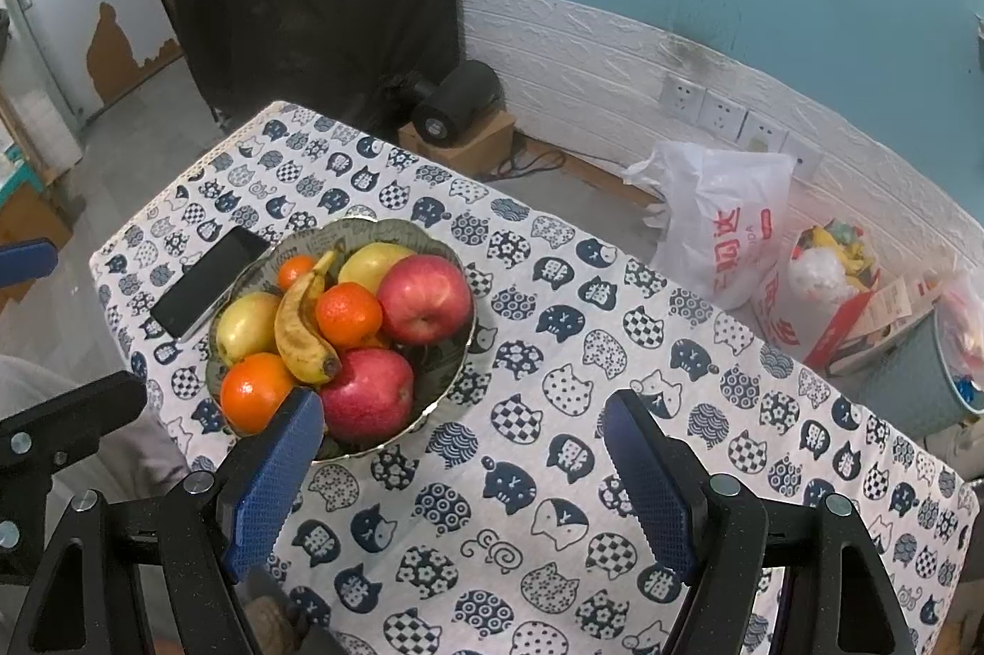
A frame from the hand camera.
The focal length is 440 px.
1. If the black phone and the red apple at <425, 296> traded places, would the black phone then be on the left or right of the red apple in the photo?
right
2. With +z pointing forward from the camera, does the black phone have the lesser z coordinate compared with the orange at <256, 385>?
no
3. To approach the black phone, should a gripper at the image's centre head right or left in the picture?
left
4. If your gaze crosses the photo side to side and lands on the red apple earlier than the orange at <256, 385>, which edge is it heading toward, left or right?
left
